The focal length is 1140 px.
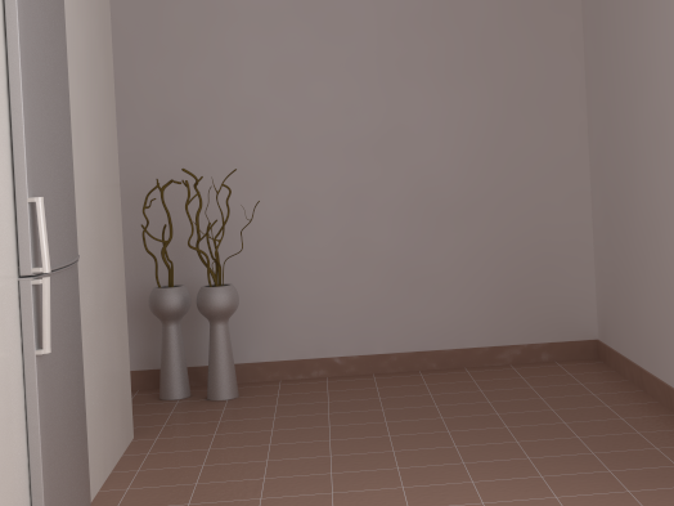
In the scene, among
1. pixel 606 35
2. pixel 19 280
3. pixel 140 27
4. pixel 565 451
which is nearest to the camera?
pixel 19 280

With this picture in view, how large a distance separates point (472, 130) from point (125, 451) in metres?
2.40

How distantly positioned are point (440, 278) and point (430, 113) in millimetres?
856

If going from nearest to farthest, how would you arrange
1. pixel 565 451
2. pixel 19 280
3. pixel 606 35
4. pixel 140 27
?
1. pixel 19 280
2. pixel 565 451
3. pixel 606 35
4. pixel 140 27

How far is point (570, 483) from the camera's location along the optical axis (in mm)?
3822

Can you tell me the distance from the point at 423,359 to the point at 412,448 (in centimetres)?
156

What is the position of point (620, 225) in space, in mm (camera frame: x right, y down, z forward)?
(1349, -126, 5354)

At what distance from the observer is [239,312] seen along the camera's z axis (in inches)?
233

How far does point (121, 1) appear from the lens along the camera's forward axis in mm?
5784

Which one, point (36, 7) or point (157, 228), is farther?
point (157, 228)

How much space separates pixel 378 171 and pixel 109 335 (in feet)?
6.28

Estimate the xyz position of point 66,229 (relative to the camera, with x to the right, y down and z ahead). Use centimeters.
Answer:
(-80, -7, 347)

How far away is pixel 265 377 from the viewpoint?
5943 millimetres

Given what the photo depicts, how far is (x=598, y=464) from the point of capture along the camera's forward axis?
402cm

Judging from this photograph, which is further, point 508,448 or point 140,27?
point 140,27

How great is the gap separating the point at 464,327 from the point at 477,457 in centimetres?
177

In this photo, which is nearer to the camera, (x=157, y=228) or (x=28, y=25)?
(x=28, y=25)

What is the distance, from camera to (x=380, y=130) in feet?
19.2

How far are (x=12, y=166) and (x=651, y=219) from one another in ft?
9.16

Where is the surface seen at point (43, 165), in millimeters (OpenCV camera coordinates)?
(-822, -248, 3262)

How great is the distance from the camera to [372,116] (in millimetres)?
5853

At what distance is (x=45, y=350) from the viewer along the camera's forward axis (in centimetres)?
320

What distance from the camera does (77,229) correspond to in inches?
156
